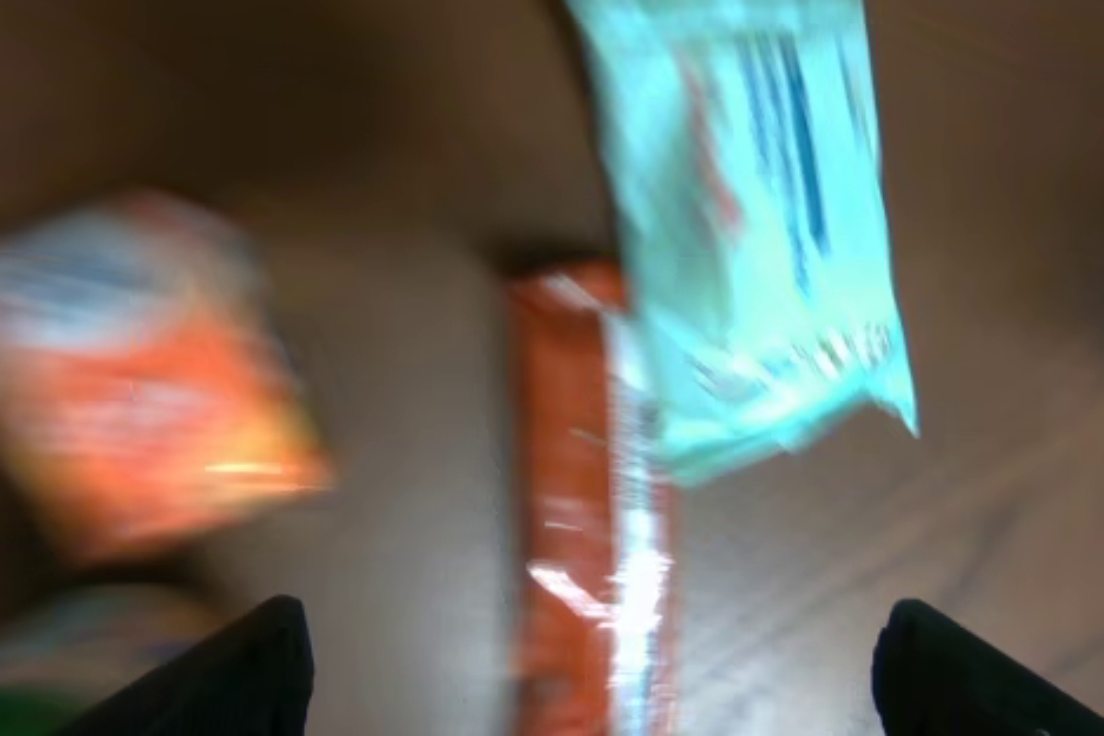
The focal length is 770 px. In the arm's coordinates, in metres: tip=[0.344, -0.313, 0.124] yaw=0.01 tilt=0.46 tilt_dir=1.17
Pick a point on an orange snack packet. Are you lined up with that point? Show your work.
Orange snack packet: pixel (107, 345)
Spot straight below the gripper: (498, 473)
Error right in the picture ~ -0.093 m
Error up in the picture ~ 0.037 m
Picture right, in the arm's axes = (cos(yaw), sin(yaw)) = (cos(0.01), sin(0.01)) = (1.000, 0.010)
Picture up, in the arm's axes = (-sin(yaw), cos(yaw)) = (-0.010, 1.000)
Move = error right * picture right + error up * picture up = -0.093 * (1.000, 0.010) + 0.037 * (-0.010, 1.000) = (-0.093, 0.036) m
New position = tip + move = (0.344, -0.313) + (-0.093, 0.036) = (0.251, -0.277) m
Distance to move = sqrt((-0.093)**2 + 0.036**2) = 0.100 m
Lined up (within 0.02 m)? 0.100 >= 0.02, so no
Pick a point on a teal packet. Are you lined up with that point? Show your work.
Teal packet: pixel (720, 31)
Spot straight below the gripper: (498, 473)
Error right in the picture ~ 0.053 m
Error up in the picture ~ 0.118 m
Picture right, in the arm's axes = (cos(yaw), sin(yaw)) = (cos(0.01), sin(0.01)) = (1.000, 0.010)
Picture up, in the arm's axes = (-sin(yaw), cos(yaw)) = (-0.010, 1.000)
Move = error right * picture right + error up * picture up = 0.053 * (1.000, 0.010) + 0.118 * (-0.010, 1.000) = (0.052, 0.119) m
New position = tip + move = (0.344, -0.313) + (0.052, 0.119) = (0.396, -0.194) m
Distance to move = sqrt(0.052**2 + 0.119**2) = 0.130 m
Lined up (within 0.02 m)? 0.130 >= 0.02, so no
